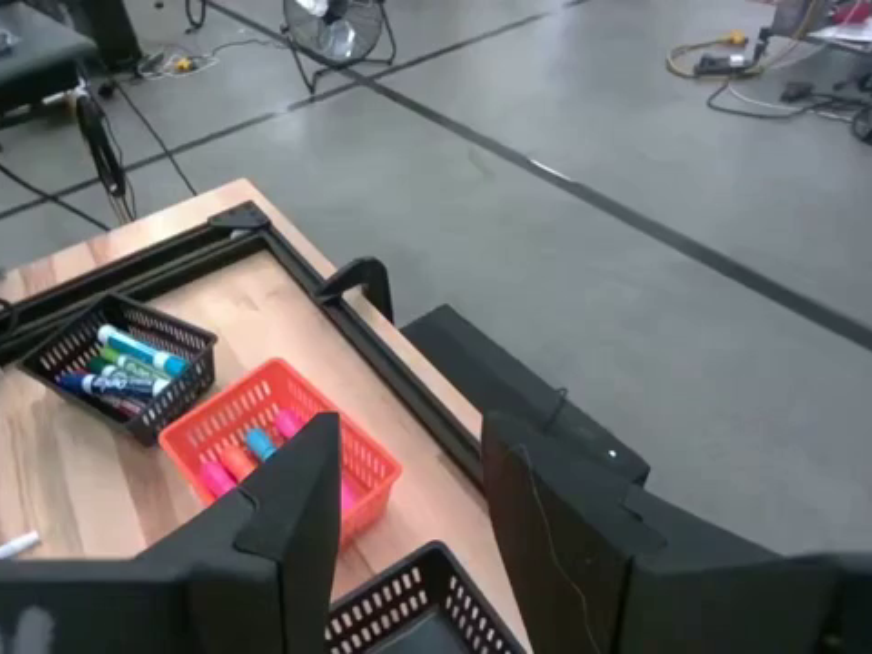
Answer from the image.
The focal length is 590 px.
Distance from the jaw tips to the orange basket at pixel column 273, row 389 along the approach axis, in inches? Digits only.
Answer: 13.3
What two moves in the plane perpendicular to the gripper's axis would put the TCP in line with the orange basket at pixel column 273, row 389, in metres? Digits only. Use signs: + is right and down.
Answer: (-0.078, 0.161)
